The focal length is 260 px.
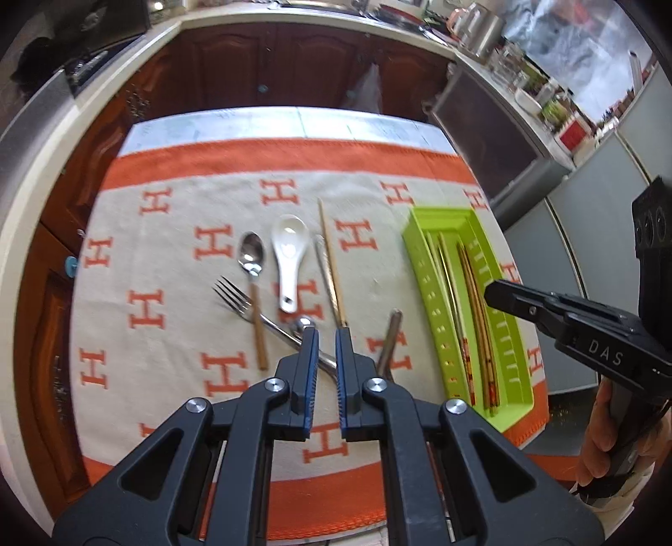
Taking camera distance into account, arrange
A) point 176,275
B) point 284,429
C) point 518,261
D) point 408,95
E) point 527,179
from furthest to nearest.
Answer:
point 408,95 > point 518,261 > point 527,179 > point 176,275 > point 284,429

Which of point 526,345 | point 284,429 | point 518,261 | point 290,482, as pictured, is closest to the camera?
point 284,429

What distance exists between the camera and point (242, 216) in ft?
0.994

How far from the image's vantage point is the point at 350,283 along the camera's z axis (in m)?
0.294

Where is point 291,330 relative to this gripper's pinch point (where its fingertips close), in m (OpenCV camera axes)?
(-0.038, 0.033, 0.129)

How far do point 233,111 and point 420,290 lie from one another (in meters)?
0.437

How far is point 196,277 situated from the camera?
260mm

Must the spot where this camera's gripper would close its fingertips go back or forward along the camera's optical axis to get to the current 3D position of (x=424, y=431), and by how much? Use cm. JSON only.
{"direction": "back", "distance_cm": 6.8}

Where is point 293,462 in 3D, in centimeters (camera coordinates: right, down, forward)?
(-3.5, 19.6, 20.0)

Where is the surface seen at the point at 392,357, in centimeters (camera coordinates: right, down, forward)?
(7.0, 10.2, 26.7)

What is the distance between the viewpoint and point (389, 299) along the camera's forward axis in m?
0.296

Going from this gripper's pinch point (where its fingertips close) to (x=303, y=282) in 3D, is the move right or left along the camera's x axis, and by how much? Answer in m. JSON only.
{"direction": "left", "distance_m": 0.027}

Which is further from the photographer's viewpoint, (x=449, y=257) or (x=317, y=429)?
(x=449, y=257)

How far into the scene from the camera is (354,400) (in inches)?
2.93

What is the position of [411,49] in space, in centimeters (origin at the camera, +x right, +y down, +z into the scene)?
(32.7, -84.8, 72.2)

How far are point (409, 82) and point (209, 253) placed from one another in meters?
1.093

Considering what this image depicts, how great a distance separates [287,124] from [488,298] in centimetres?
40.7

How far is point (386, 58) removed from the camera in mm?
765

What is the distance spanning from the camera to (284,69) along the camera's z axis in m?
0.768

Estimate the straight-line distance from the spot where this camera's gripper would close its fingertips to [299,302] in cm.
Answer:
14.7

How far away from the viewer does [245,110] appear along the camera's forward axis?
15.79 inches

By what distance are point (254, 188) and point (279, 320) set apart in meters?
0.176

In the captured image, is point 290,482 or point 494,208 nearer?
point 290,482

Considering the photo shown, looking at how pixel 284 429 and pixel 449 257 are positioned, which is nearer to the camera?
pixel 284 429

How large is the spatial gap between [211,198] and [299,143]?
0.165 metres

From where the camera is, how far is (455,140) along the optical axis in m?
0.873

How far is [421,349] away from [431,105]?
45.04 inches
